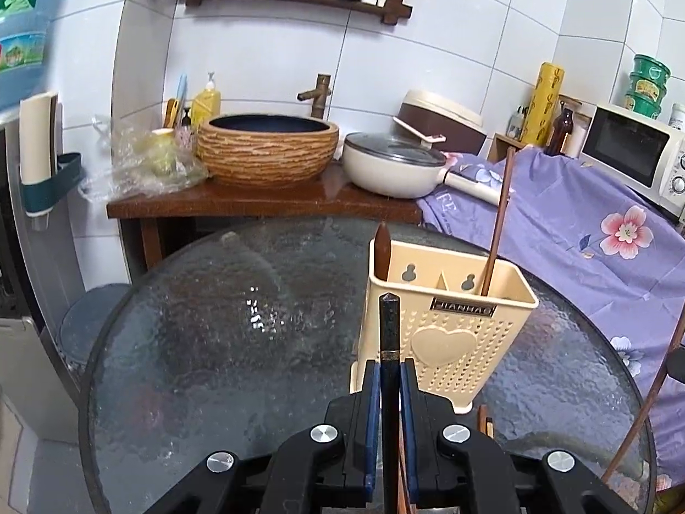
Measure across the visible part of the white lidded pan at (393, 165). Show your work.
Physical size ≈ 41.7 cm
Edges: (342, 153), (500, 194)
Apparent size = √((500 − 342)² + (194 − 153)²) = 163 px
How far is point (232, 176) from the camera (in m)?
0.70
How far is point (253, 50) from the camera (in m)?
0.83
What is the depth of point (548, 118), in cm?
108.1
